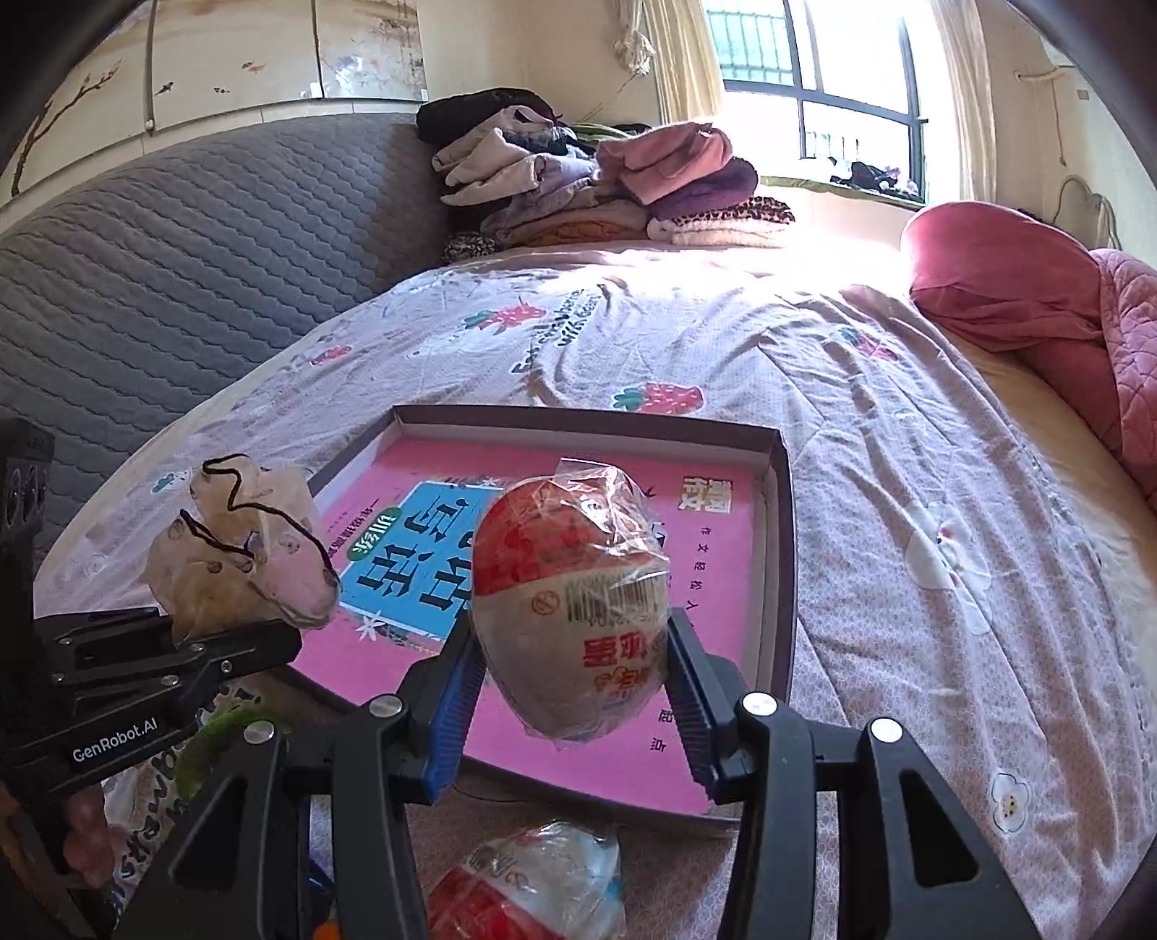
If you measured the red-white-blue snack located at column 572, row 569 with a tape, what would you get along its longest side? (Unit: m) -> ~0.067m
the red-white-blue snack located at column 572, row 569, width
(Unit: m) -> ~0.046m
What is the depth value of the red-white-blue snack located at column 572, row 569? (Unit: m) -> ~0.095m
